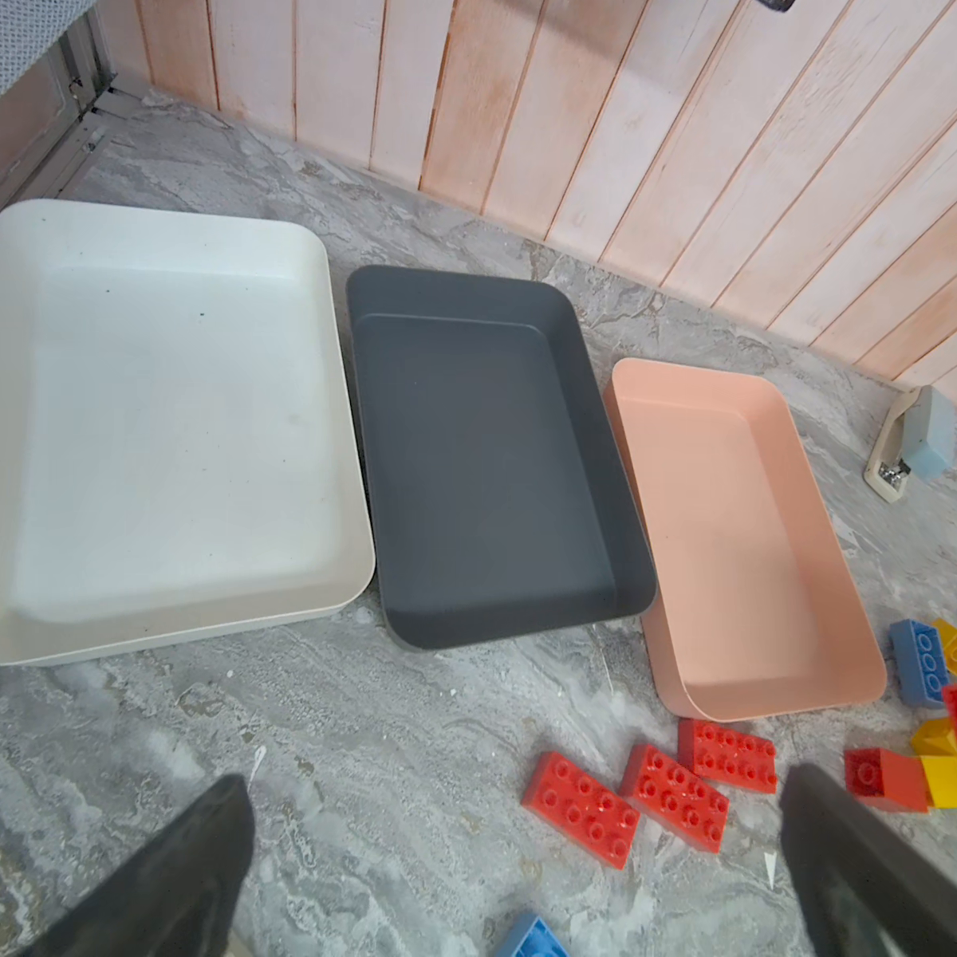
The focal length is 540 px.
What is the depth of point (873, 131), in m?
0.475
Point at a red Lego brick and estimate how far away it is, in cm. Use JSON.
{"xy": [567, 799], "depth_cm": 31.0}
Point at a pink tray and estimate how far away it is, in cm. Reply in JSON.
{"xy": [758, 636], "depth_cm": 42.2}
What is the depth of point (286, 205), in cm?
44.9
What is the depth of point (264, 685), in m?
0.298
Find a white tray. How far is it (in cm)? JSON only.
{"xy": [163, 510], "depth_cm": 31.6}
